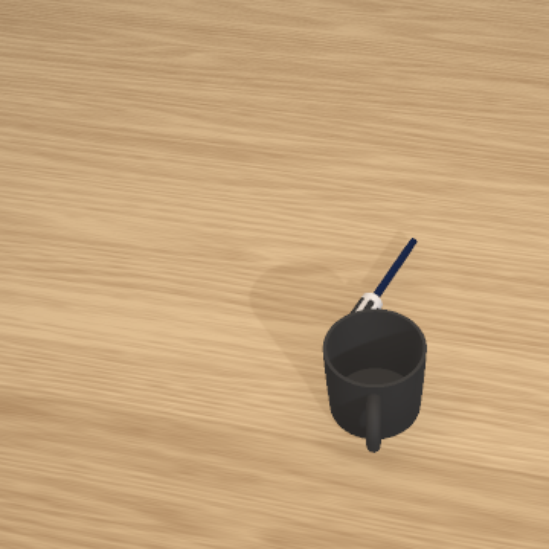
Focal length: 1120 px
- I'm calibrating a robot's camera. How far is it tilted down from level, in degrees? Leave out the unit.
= 45
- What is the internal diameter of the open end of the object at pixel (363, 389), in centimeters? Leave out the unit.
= 6.7
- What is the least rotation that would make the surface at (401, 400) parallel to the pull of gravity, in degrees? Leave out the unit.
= 3
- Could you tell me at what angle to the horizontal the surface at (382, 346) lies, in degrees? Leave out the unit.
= 87
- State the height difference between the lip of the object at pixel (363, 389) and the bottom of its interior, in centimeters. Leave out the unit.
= 5.9
